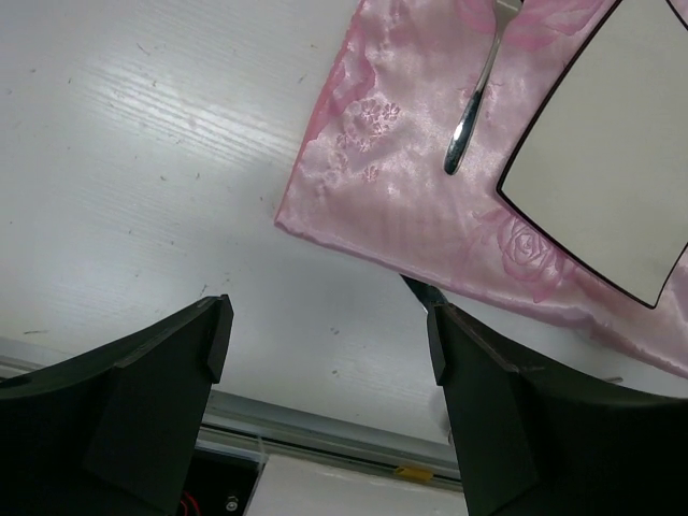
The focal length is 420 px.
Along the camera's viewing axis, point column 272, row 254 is 353 millimetres out.
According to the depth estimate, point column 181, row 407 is 114 millimetres from the camera.
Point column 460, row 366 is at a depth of 118 millimetres.
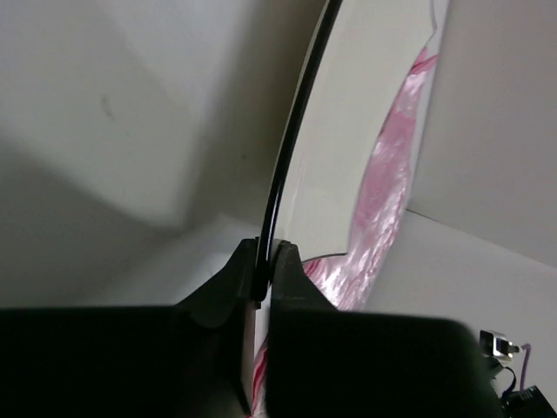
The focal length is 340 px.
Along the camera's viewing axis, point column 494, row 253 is 1029 millimetres out.
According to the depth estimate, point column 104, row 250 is 102 millimetres from the camera.
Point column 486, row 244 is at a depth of 1044 millimetres.
